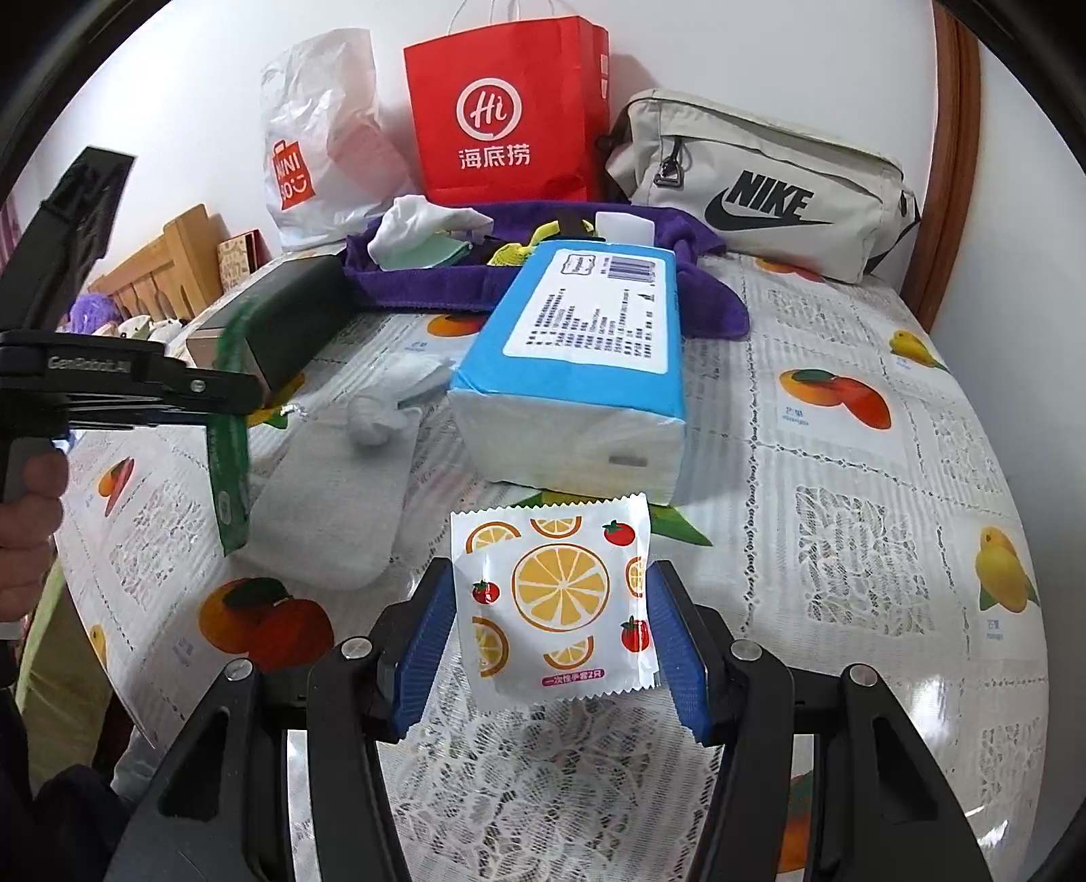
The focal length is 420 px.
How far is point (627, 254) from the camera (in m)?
0.220
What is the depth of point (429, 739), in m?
0.116
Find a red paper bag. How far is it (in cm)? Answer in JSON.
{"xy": [510, 108], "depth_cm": 34.8}
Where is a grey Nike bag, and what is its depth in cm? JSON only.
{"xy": [786, 194], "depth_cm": 31.7}
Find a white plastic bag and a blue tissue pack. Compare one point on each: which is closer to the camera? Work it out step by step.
White plastic bag: pixel (333, 173), depth ≈ 38.3 cm
Blue tissue pack: pixel (567, 390), depth ≈ 14.5 cm
Depths: 14.5 < 38.3
Closer: blue tissue pack
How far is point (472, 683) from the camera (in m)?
0.105
